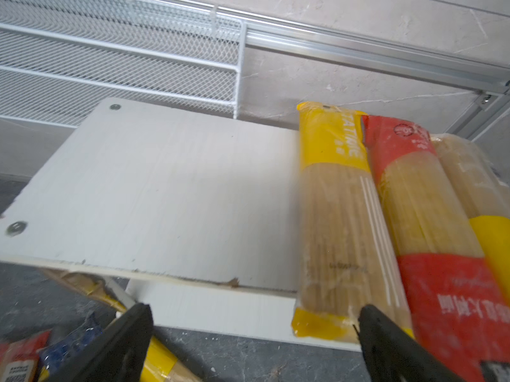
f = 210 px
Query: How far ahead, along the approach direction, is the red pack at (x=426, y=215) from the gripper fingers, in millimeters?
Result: Approx. 99 millimeters.
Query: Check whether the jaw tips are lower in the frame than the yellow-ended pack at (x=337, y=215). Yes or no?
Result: Yes.
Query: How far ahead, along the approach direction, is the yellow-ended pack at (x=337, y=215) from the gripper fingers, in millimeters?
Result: Approx. 90 millimeters.
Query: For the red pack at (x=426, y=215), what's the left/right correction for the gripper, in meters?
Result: That's 0.155 meters to the right.
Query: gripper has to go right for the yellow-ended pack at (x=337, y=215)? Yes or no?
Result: Yes
